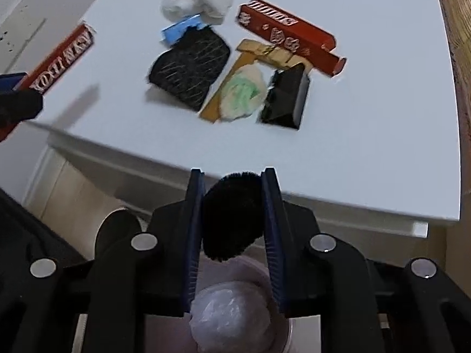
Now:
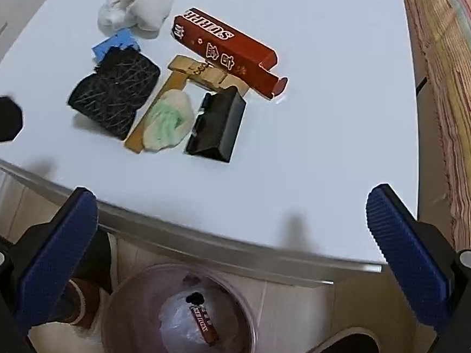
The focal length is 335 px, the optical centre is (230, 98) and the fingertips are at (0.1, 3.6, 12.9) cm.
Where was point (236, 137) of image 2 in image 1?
[303, 109]
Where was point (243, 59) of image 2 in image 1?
[307, 42]
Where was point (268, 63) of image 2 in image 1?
[329, 45]
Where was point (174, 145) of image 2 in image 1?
[248, 115]
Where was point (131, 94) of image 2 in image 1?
[207, 69]
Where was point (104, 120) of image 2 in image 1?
[183, 91]
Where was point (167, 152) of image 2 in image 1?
[241, 121]
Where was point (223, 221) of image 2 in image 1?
[296, 182]
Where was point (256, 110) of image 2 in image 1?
[319, 86]
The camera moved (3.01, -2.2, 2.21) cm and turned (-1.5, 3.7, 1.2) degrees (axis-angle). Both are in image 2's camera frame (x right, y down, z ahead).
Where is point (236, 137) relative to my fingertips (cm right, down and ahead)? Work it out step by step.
Match in image 1: (303, 109)
Lens distortion: small
Corrected for the turn = (303, 109) rotated by (1.5, -3.7, -1.2) degrees = (281, 99)
Disparity in x = 281 - 236 = 45 px
Pixels from centre = 281 - 230 = 51 px
Depth = (focal length × move right - pixels from centre × move ahead) / disparity = (335 × 3.01 - 51 × 2.21) / 45 = (1008.35 - 112.71) / 45 = 895.64 / 45 = 19.9 cm
Right of the camera = (x - centre x) × depth / focal length = (236 - 230) × 19.9 / 335 = 0.4 cm
Down from the camera = (y - centre y) × depth / focal length = (137 - 98) × 19.9 / 335 = 2.3 cm
Offset = (right, down, depth) - fingertips = (0.4, 2.3, 19.9) - (0.1, 3.6, 12.9) = (0.3, -1.3, 7.0) cm
If I closed now, would that point be between the fingertips? no
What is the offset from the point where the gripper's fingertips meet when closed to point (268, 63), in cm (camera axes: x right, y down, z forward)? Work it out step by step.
Match in image 1: (329, 45)
Lens distortion: too large to triangulate
Depth ≈ 20.3 cm
Right of the camera = (x - centre x) × depth / focal length = (268 - 230) × 20.3 / 335 = 2.3 cm
Down from the camera = (y - centre y) × depth / focal length = (63 - 98) × 20.3 / 335 = -2.1 cm
Offset = (right, down, depth) - fingertips = (2.3, -2.1, 20.3) - (0.1, 3.6, 12.9) = (2.2, -5.7, 7.4) cm
If I closed now, would that point be between the fingertips? no
